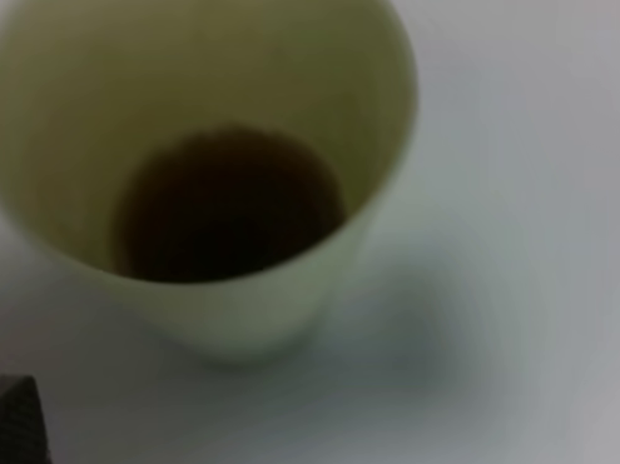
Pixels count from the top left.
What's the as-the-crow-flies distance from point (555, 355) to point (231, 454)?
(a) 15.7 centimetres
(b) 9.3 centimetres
(b)

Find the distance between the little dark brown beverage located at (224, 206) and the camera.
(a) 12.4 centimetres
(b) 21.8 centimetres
(b)

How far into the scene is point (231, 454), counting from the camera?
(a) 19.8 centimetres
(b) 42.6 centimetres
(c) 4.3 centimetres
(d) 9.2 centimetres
(a)

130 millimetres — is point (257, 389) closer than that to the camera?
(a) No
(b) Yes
(a)

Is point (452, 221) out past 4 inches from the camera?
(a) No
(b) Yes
(b)

